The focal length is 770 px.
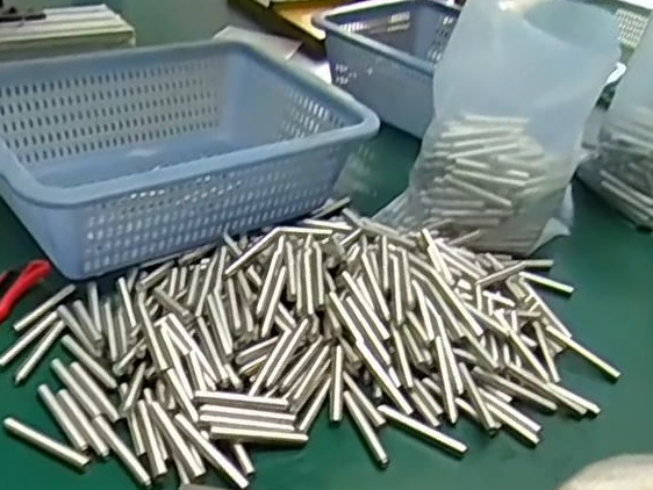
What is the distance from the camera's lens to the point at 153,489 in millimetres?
413

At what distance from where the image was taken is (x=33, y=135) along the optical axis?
682mm

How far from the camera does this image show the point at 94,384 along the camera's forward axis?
18.46 inches

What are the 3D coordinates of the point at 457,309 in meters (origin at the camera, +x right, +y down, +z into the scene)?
(0.092, 0.045, 0.539)

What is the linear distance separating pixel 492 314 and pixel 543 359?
0.046 meters

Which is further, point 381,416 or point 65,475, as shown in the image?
point 381,416

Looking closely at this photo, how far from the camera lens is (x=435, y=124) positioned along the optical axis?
67.3cm

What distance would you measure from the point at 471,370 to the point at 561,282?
0.575 feet

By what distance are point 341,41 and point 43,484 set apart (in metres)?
0.621

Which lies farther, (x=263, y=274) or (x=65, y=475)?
(x=263, y=274)

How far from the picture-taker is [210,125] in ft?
2.613

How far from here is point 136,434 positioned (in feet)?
1.422

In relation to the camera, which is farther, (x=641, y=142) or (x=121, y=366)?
(x=641, y=142)

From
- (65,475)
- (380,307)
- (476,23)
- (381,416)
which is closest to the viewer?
(65,475)

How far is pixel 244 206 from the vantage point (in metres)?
0.675

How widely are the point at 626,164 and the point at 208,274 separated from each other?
0.434 metres

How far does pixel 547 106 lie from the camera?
64.3 cm

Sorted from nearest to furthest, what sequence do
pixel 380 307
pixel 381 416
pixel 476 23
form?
pixel 381 416 → pixel 380 307 → pixel 476 23

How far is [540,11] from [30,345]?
493 mm

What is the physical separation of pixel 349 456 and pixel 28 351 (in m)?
0.216

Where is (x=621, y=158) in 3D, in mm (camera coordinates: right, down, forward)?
(288, -85, 754)

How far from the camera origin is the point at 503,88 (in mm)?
672

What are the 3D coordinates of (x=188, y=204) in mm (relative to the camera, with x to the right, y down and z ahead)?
(-119, -35, 660)
